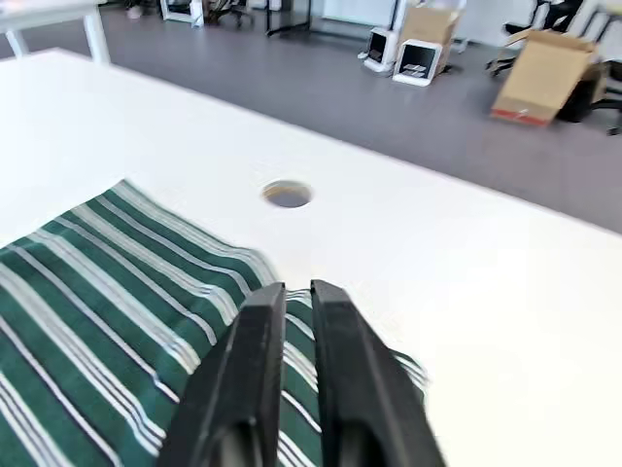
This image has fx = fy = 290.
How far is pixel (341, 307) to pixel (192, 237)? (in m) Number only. 0.207
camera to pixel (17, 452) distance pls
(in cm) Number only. 14.4
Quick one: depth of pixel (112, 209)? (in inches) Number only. 10.5
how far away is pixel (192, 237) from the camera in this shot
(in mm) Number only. 250
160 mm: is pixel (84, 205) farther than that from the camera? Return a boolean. True
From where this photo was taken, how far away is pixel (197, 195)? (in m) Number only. 0.294
